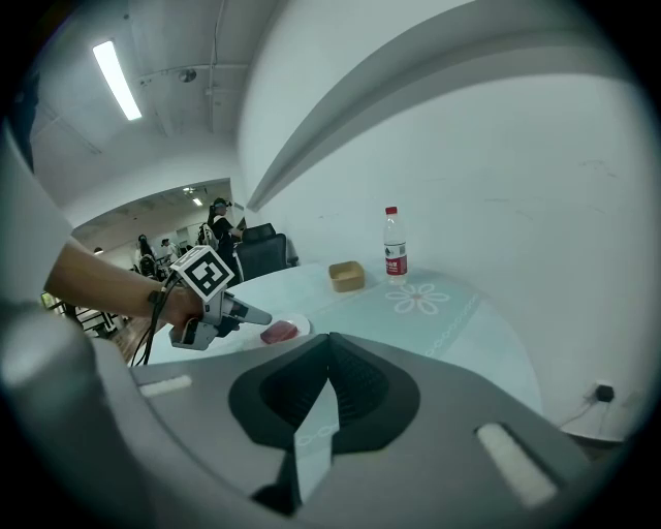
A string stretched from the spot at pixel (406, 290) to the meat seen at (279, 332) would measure 0.339 meters.
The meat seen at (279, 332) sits 0.306 meters from the camera.
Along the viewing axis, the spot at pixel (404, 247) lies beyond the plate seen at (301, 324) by 0.070 meters.
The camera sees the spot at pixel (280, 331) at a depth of 0.308 meters.
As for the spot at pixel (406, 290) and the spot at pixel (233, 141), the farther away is the spot at pixel (233, 141).
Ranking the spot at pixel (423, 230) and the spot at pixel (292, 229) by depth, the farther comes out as the spot at pixel (292, 229).
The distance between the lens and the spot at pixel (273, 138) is 0.913 meters.
